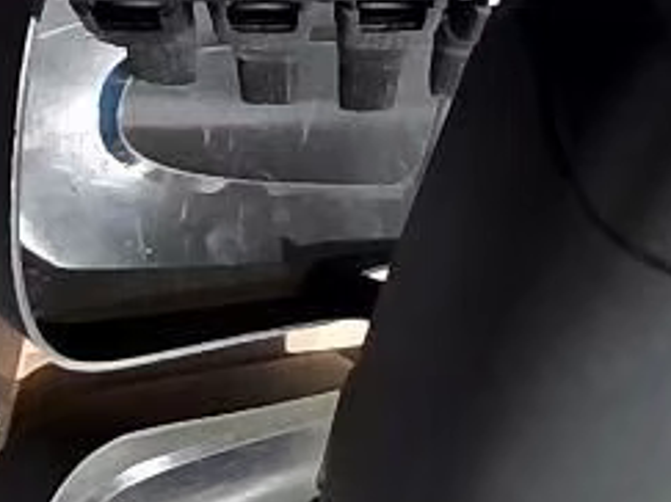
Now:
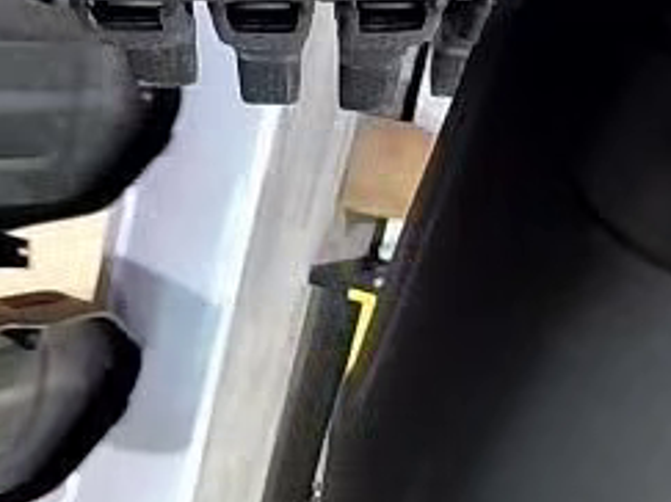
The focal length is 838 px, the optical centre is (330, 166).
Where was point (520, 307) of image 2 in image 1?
on the gripper
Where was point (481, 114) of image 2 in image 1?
on the gripper
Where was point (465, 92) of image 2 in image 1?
on the gripper
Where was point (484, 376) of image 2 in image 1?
on the gripper
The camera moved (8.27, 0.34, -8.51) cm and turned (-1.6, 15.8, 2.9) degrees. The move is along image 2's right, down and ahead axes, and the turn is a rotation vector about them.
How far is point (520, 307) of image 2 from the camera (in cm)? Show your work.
In image 1: it moves with the camera, so can't triangulate
Depth by eye ≈ 6.3 cm
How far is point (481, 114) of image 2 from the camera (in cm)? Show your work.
In image 1: it moves with the camera, so can't triangulate
Depth by eye ≈ 6.6 cm
